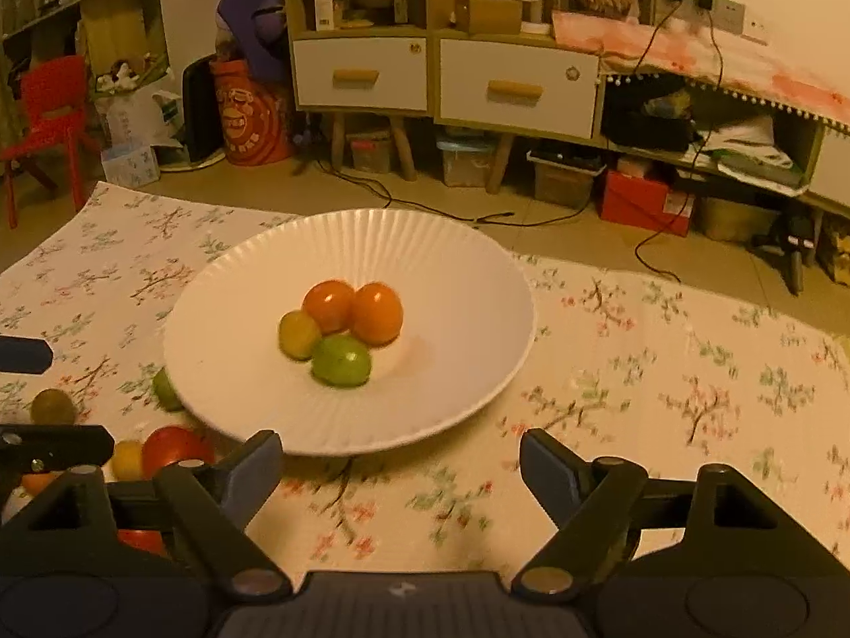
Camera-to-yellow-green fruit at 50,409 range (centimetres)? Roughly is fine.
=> 24 centimetres
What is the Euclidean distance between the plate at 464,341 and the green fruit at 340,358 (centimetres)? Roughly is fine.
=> 7 centimetres
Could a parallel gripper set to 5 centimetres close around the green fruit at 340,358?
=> yes
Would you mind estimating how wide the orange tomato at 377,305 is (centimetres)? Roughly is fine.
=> 3 centimetres
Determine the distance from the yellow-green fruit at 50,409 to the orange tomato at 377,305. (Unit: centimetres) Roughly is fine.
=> 21 centimetres
